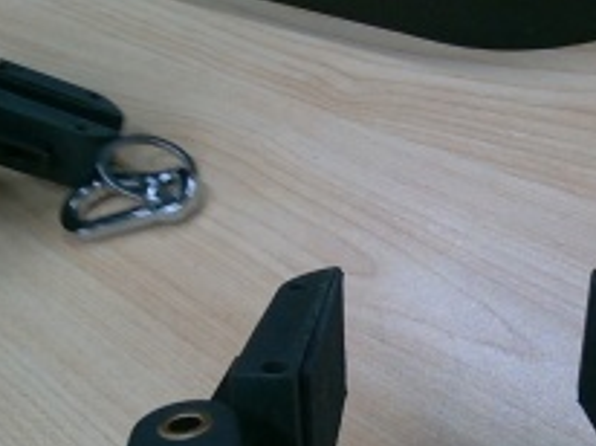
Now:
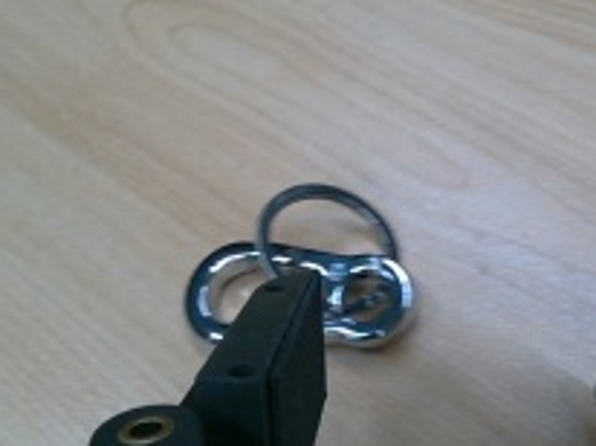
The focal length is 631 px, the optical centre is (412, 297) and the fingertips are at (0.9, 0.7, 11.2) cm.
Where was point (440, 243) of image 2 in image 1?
[352, 321]
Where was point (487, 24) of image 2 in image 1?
[400, 143]
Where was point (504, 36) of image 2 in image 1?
[413, 152]
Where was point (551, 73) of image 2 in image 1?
[447, 180]
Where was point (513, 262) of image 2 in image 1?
[408, 332]
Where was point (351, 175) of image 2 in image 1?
[283, 268]
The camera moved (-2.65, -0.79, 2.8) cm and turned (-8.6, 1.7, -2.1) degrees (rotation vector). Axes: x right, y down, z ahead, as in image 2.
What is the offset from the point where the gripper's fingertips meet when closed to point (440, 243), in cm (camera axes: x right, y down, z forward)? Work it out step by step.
In image 1: (352, 321)
Lens distortion: small
Without the rotation = (352, 321) rotated by (8.6, -1.7, 2.1) degrees = (334, 223)
Disparity in x = 334 − 440 = -106 px
Pixels from centre = 334 − 412 = -78 px
Depth = (focal length × move right − pixels from centre × move ahead) ÷ disparity = (631 × (-2.65) − (-78) × 2.8) ÷ (-106) = (-1672.15 − (-218.4)) ÷ (-106) = -1453.75 ÷ (-106) = 13.7 cm
Right of the camera = (x − centre x) × depth ÷ focal length = (440 − 412) × 13.7 ÷ 631 = 0.6 cm
Down from the camera = (y − centre y) × depth ÷ focal length = (243 − 297) × 13.7 ÷ 631 = -1.2 cm
Offset = (right, down, depth) − fingertips = (0.6, -1.2, 13.7) − (0.9, 0.7, 11.2) = (-0.3, -1.9, 2.5) cm
Between the fingers? no
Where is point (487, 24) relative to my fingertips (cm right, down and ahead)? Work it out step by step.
In image 1: (400, 143)
Lens distortion: small
Without the rotation = (400, 143) rotated by (8.6, -1.7, 2.1) degrees = (388, 37)
Disparity in x = 388 − 487 = -99 px
Pixels from centre = 388 − 412 = -24 px
Depth = (focal length × move right − pixels from centre × move ahead) ÷ disparity = (631 × (-2.65) − (-24) × 2.8) ÷ (-99) = (-1672.15 − (-67.2)) ÷ (-99) = -1604.95 ÷ (-99) = 16.2 cm
Right of the camera = (x − centre x) × depth ÷ focal length = (487 − 412) × 16.2 ÷ 631 = 1.9 cm
Down from the camera = (y − centre y) × depth ÷ focal length = (24 − 297) × 16.2 ÷ 631 = -7.0 cm
Offset = (right, down, depth) − fingertips = (1.9, -7.0, 16.2) − (0.9, 0.7, 11.2) = (1.0, -7.7, 5.0) cm
Between the fingers? no
